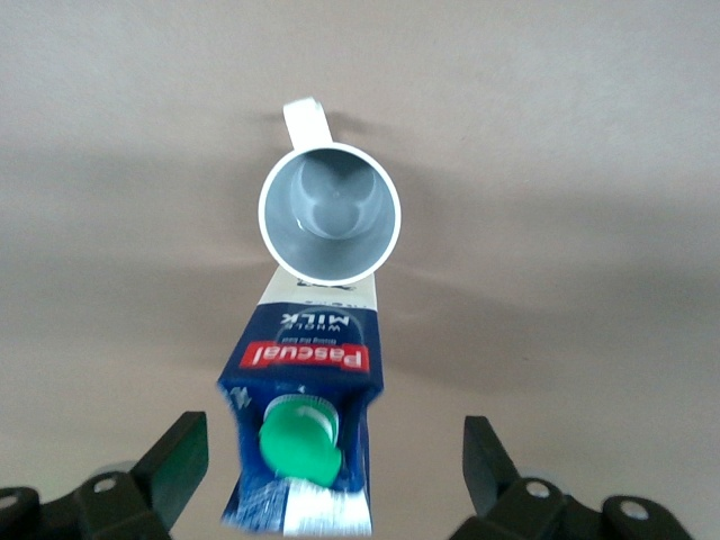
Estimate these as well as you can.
whether the spot at pixel (x=48, y=163) is farther from the viewer than the milk seen at (x=309, y=360)
Reply YES or NO.

YES.

I'm checking: the cup seen at (x=330, y=215) further than 200 millimeters from the camera? Reply YES or NO.

YES.

farther from camera: the spot at pixel (x=262, y=359) than the spot at pixel (x=632, y=388)? Reply YES or NO.

NO.

From the camera's point of view, is the spot at pixel (x=486, y=498) more than 200 millimeters away? Reply YES or NO.

NO.

Is the spot at pixel (x=306, y=93) at less than 200 millimeters from the camera? Reply YES or NO.

NO.

Does the spot at pixel (x=533, y=258) appear closer to the camera than the spot at pixel (x=412, y=60) in this picture? Reply YES or NO.

NO.

Judging from the image, how far is the milk seen at (x=309, y=360) from the cup seen at (x=330, y=215)?

169 millimeters.

